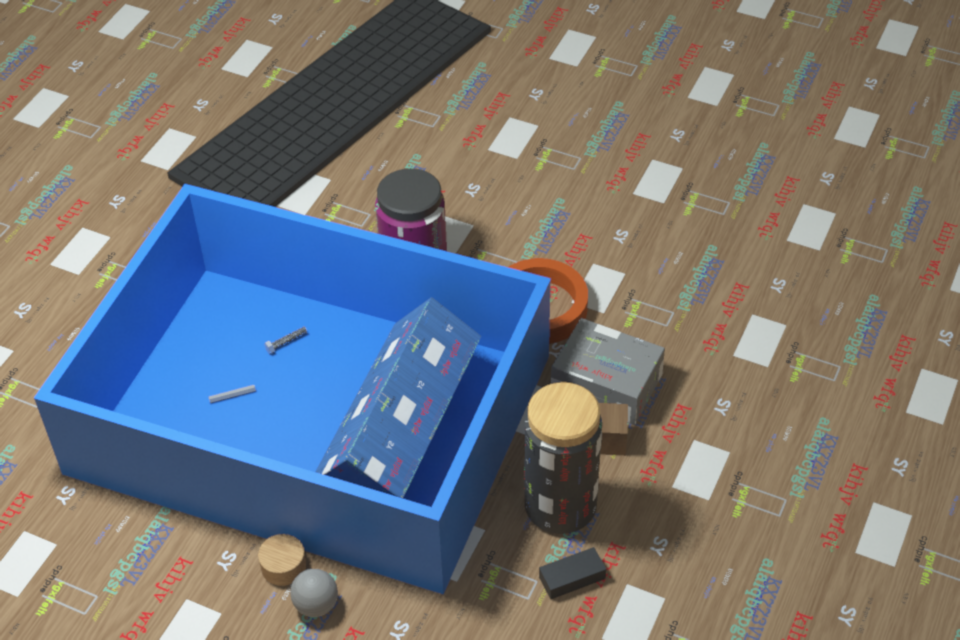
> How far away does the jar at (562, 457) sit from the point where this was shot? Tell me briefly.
1.39 m.
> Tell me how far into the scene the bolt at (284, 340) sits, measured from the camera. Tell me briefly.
Its depth is about 1.63 m.
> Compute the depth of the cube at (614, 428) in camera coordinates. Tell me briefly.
Depth: 1.52 m.
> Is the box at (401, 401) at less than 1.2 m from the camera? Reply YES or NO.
NO
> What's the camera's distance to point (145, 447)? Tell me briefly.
Maybe 1.44 m.
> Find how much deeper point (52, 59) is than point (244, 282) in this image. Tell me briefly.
Looks like 0.26 m.
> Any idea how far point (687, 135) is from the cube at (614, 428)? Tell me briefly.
The distance is about 0.47 m.
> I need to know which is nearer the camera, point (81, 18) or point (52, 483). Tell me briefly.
It's point (52, 483).
